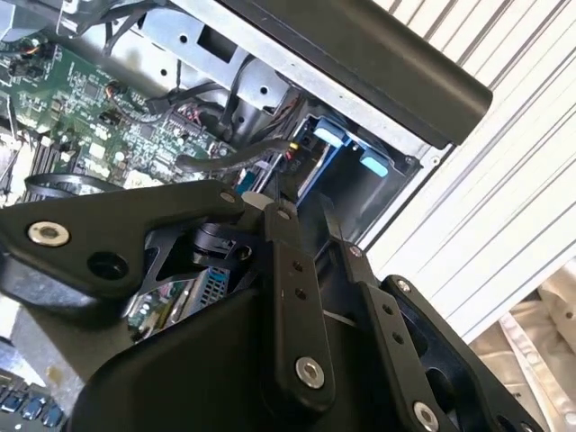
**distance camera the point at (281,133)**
9.4 inches

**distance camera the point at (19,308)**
2.5 inches

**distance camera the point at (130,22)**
8.8 inches

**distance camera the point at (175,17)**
8.8 inches

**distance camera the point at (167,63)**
12.7 inches

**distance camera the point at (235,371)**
2.6 inches

